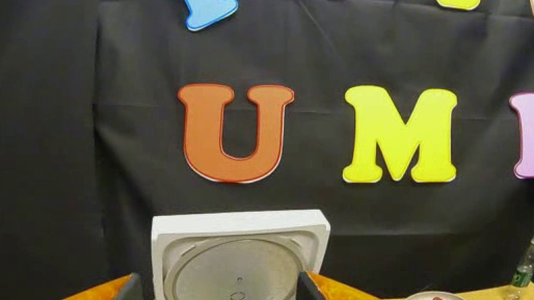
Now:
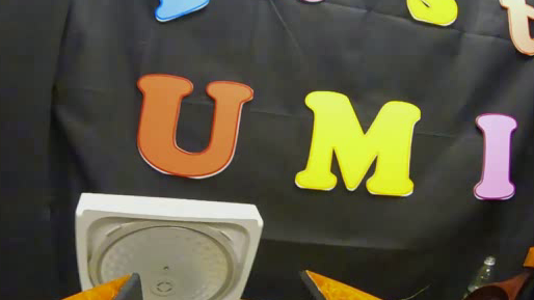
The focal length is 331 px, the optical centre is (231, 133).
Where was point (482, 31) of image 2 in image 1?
[506, 12]
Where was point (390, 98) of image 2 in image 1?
[426, 86]
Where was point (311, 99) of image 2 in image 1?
[350, 94]
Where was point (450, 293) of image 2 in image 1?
[501, 274]
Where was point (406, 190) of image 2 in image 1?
[450, 175]
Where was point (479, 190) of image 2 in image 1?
[519, 169]
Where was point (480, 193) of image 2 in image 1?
[520, 172]
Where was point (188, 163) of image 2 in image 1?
[237, 169]
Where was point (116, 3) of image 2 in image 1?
[145, 16]
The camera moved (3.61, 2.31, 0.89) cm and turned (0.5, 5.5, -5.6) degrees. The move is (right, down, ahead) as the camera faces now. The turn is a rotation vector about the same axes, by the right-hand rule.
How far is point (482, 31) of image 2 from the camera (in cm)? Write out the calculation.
Match in image 1: (506, 12)
Lens distortion: too large to triangulate
Estimated depth ≈ 75.0 cm
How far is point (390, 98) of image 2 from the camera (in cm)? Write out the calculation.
Match in image 1: (426, 86)
Lens distortion: too large to triangulate
Estimated depth ≈ 84.6 cm
